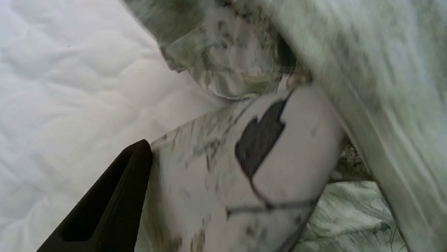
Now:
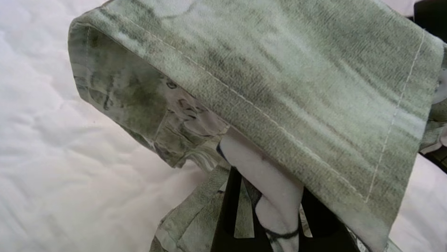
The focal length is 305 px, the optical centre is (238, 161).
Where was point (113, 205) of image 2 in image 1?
[106, 136]
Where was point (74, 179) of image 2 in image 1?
[58, 114]
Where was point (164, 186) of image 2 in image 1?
[159, 110]
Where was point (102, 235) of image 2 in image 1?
[99, 169]
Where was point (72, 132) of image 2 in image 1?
[46, 61]
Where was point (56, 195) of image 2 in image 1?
[41, 132]
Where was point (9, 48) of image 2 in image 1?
out of view
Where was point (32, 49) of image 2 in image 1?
out of view
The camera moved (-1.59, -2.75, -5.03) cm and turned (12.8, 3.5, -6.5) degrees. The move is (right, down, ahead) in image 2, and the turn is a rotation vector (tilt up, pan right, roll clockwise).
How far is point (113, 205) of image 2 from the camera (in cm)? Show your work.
Same point in image 1: (106, 136)
Lens distortion: small
Without the rotation = (106, 136) rotated by (-12.8, -3.5, 6.5) degrees = (83, 188)
Disparity in x = 83 - 113 = -30 px
Pixels from centre = 83 - 238 = -155 px
Depth = (focal length * move right - pixels from centre * move ahead) / disparity = (305 * (-1.59) - (-155) * (-5.03)) / (-30) = (-484.95 - 779.65) / (-30) = -1264.6 / (-30) = 42.2 cm
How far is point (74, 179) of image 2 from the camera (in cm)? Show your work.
Same point in image 1: (58, 114)
Lens distortion: small
Without the rotation = (58, 114) rotated by (-12.8, -3.5, 6.5) degrees = (38, 160)
Disparity in x = 38 - 74 = -36 px
Pixels from centre = 38 - 238 = -200 px
Depth = (focal length * move right - pixels from centre * move ahead) / disparity = (305 * (-1.59) - (-200) * (-5.03)) / (-36) = (-484.95 - 1006) / (-36) = -1490.95 / (-36) = 41.4 cm
